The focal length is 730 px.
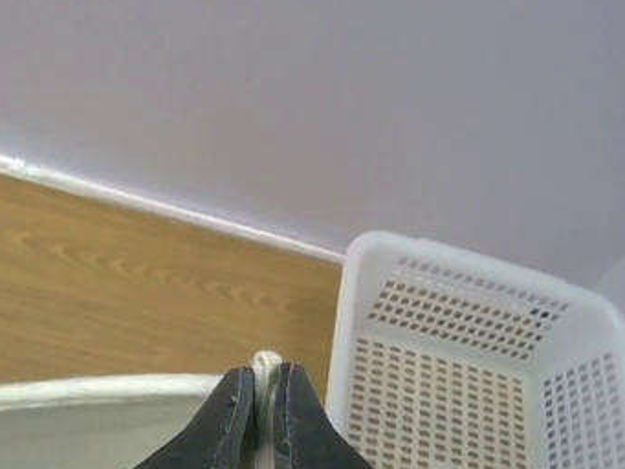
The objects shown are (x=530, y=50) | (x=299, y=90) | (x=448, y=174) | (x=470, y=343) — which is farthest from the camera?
(x=470, y=343)

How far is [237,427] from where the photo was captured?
0.105 metres

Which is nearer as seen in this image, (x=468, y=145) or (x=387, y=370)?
(x=468, y=145)

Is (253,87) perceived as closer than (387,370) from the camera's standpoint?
Yes

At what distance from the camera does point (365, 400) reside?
2.023 feet

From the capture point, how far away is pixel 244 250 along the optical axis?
68.5 cm

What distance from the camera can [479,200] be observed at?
0.650 metres

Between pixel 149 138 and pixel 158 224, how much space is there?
0.084m

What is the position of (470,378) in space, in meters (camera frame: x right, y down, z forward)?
(0.145, 0.133, 0.666)

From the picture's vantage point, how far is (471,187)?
638 millimetres

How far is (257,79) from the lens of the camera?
56.9 centimetres

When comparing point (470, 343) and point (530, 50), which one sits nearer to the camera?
point (530, 50)

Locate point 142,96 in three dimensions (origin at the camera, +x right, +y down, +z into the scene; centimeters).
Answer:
(-13.9, -11.2, 59.5)

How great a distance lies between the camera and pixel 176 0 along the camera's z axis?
521mm

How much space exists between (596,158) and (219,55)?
310 millimetres

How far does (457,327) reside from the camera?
0.662 m

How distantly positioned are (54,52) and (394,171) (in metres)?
0.293

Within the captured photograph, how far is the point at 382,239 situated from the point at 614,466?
0.262 meters

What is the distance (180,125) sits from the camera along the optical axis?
61.7 centimetres

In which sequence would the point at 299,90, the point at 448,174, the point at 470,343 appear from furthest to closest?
1. the point at 470,343
2. the point at 448,174
3. the point at 299,90

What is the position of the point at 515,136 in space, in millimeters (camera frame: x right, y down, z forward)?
(161, -77, 586)

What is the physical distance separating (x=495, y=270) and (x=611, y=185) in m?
0.118

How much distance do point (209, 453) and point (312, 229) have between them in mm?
613
